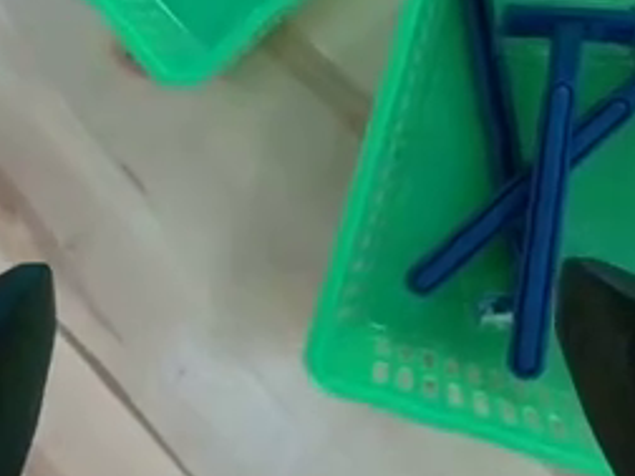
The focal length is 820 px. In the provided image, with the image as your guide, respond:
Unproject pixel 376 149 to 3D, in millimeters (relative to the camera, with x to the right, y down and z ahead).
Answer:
(15, -24, 218)

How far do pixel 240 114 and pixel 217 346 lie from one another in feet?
0.257

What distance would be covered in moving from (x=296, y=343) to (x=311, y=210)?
44 millimetres

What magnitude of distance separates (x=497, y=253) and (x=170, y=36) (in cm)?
12.4

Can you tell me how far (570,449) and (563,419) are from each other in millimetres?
21

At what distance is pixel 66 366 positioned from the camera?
27.9 cm

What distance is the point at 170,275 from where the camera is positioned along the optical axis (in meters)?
0.278

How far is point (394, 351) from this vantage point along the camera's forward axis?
256mm

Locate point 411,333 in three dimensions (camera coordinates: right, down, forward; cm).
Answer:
(2.9, 3.0, 26.7)

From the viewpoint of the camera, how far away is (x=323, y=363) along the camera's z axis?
0.218m

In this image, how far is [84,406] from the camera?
0.279m

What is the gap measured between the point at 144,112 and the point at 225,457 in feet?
0.391

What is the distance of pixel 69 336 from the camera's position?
279 mm

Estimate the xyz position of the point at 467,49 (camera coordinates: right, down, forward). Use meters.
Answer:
(0.049, -0.062, 0.269)

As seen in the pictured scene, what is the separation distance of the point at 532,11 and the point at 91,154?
15.4 cm

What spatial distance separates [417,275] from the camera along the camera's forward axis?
0.839ft

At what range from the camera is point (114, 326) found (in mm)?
279

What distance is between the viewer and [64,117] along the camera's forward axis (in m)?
0.281
